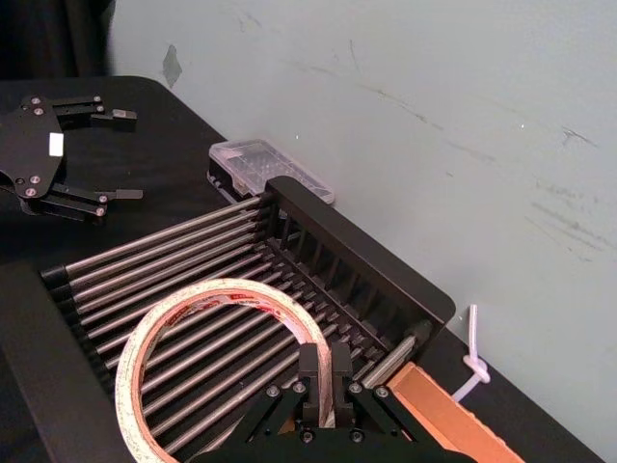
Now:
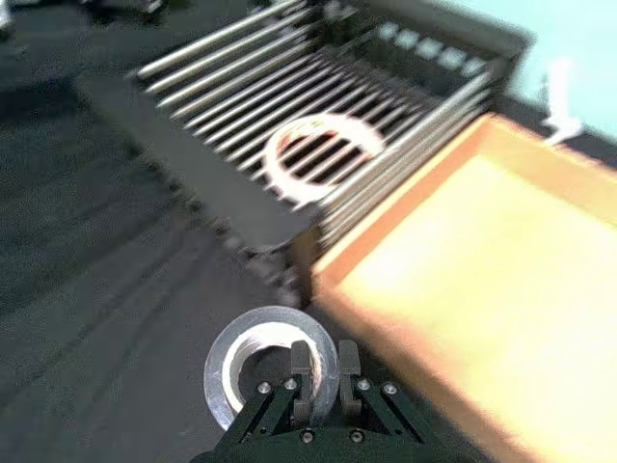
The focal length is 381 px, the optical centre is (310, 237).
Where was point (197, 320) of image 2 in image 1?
out of view
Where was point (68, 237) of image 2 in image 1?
out of view
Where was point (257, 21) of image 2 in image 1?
[206, 222]
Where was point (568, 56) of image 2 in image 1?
[483, 305]
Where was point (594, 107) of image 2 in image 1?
[503, 353]
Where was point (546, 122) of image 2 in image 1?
[463, 358]
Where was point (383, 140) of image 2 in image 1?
hidden
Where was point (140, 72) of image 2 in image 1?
[62, 270]
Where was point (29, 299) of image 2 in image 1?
out of view
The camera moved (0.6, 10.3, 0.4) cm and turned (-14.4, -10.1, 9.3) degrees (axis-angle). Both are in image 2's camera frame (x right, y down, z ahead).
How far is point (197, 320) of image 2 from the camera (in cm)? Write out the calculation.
In image 1: out of view, so can't triangulate
Estimated depth ≈ 24.8 cm
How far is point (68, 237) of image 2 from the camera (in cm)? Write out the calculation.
In image 1: out of view, so can't triangulate
Estimated depth ≈ 29.3 cm
